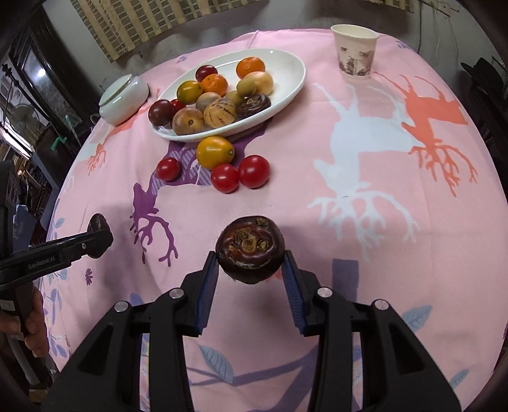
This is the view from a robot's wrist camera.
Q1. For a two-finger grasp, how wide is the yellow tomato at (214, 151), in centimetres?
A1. roughly 4.0 centimetres

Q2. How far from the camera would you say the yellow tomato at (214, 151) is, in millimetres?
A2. roughly 192 millimetres

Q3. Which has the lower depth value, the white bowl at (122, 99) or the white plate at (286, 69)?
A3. the white plate

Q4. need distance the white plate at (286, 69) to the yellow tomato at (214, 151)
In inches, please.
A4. roughly 7.9 inches

